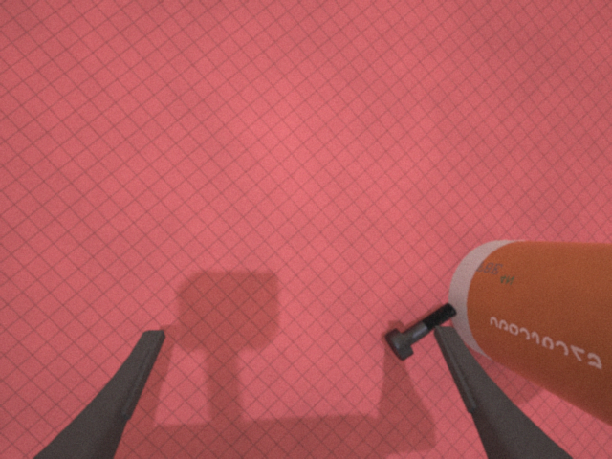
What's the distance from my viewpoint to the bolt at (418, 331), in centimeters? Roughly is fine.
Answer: about 15 centimeters
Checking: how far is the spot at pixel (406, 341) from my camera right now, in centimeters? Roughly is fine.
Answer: about 15 centimeters
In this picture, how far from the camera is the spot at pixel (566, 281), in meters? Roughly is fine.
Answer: about 0.11 meters
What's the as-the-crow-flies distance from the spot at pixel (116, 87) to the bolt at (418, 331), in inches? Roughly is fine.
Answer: about 8 inches
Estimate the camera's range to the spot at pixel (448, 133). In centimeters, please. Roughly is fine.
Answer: about 17 centimeters
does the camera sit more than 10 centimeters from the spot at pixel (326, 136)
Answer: yes
